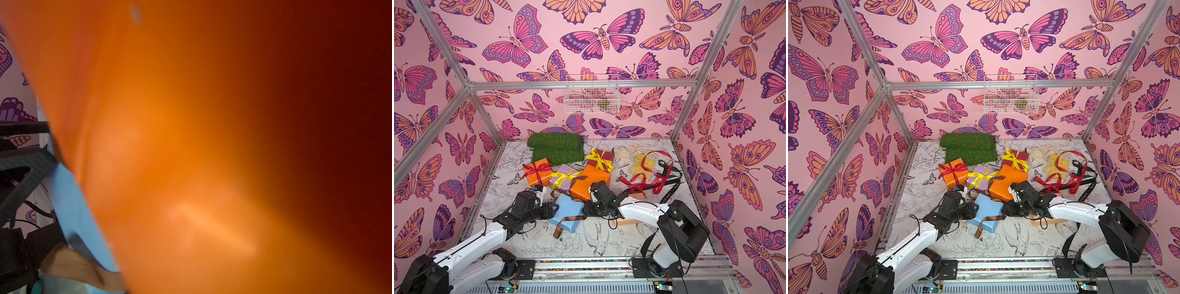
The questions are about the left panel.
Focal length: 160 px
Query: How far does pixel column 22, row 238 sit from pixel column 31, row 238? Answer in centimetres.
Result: 1.4 cm
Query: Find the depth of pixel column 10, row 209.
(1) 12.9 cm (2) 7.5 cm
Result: 1
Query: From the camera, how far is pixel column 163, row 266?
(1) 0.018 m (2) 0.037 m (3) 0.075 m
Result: 3
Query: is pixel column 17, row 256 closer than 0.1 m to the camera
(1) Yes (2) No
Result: 2
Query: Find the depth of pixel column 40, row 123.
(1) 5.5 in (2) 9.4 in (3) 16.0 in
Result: 1
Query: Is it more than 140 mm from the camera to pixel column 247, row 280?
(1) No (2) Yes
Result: 1
